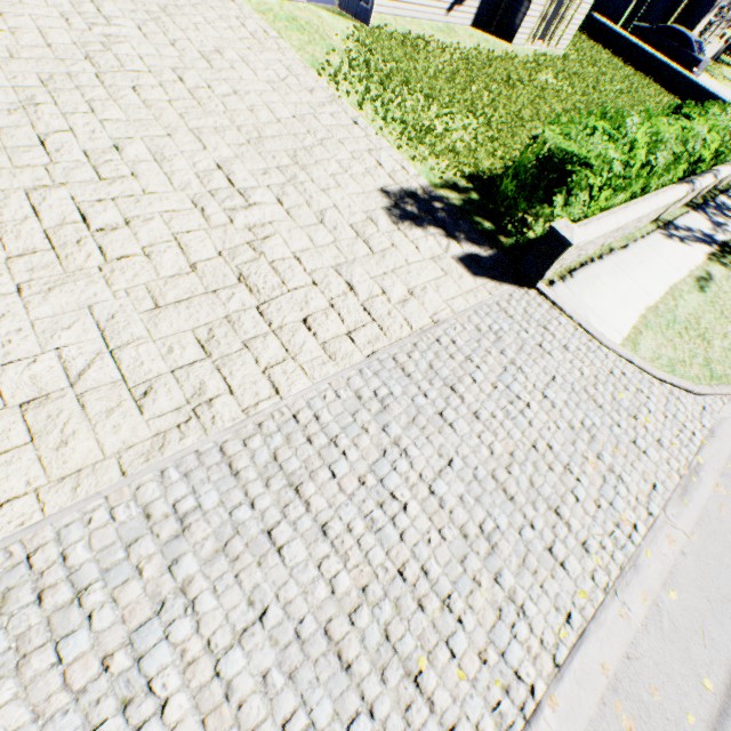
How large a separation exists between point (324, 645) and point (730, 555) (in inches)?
186

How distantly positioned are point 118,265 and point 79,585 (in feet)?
10.00

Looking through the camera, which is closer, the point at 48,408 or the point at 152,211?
the point at 48,408

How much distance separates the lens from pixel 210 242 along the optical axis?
14.7 feet

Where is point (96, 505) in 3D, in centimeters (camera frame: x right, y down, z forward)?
(-205, 107, 279)

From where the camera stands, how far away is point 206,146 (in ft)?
17.9

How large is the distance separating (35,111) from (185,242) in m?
2.93

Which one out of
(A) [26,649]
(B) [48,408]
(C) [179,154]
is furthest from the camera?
(C) [179,154]

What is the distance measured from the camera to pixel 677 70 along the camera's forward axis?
17.2 m

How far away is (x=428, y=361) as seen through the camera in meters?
4.46

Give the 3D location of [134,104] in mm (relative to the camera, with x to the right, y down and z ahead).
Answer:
(-3476, -3922, 5492)

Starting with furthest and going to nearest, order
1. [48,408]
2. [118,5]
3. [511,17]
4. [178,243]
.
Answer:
[511,17]
[118,5]
[178,243]
[48,408]

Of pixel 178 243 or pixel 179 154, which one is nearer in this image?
pixel 178 243

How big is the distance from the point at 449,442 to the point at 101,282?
400cm

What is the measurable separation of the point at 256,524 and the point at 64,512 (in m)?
1.38

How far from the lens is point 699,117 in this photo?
7.87 m

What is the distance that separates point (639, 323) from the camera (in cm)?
607

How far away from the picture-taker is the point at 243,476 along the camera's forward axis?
3174 millimetres

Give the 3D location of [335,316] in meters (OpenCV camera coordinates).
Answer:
(-0.37, -0.59, 4.43)

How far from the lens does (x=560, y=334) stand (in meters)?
5.43

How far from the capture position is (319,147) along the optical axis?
6.31m

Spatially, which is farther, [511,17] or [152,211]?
[511,17]

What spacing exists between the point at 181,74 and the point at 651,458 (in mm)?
9328
